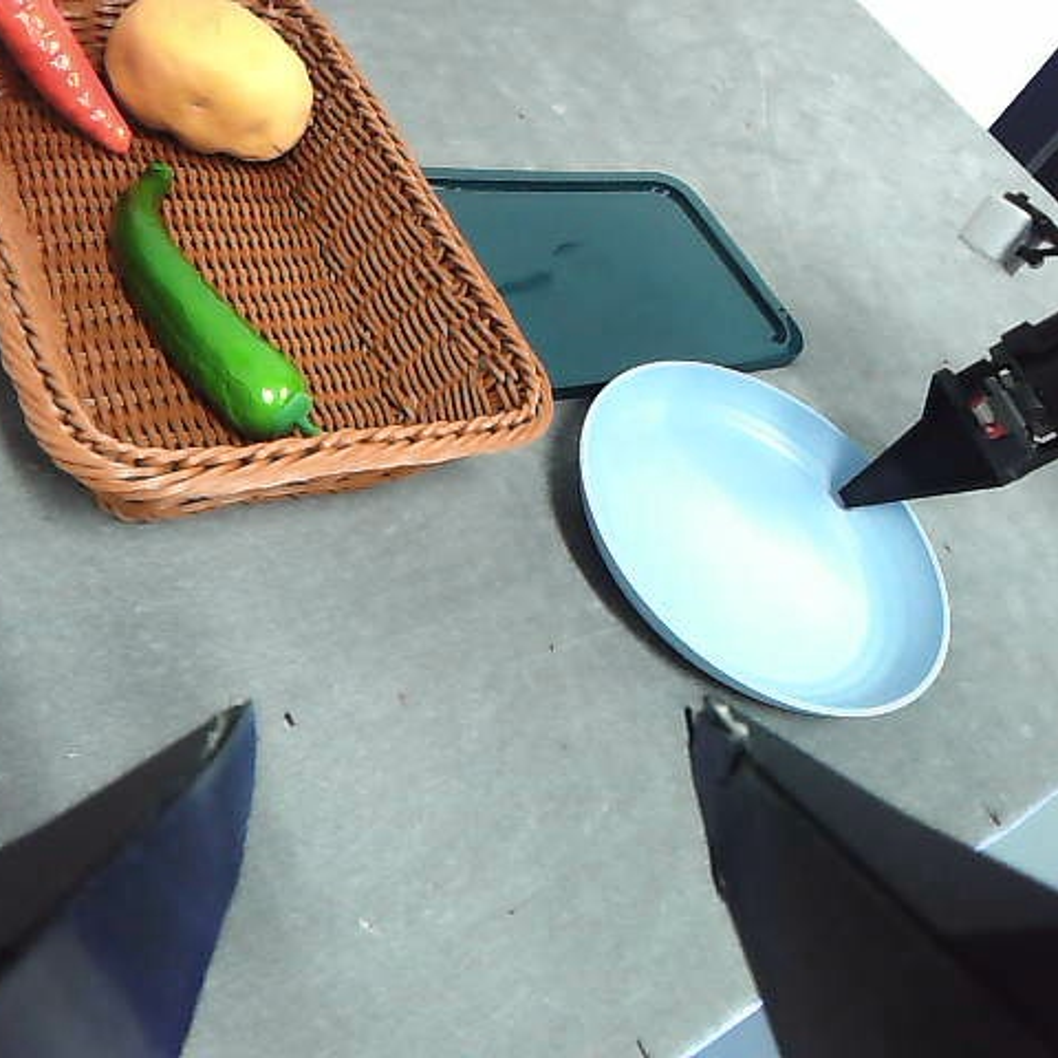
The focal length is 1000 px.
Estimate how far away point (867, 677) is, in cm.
46.0
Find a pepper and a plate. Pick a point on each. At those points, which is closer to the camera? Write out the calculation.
Pepper: pixel (210, 329), depth ~ 37.3 cm
Plate: pixel (792, 638), depth ~ 46.4 cm
Depths: 37.3 < 46.4
Answer: pepper
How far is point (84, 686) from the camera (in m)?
0.322
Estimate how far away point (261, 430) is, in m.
0.370
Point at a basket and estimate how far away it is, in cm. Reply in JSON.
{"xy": [20, 289], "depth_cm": 32.2}
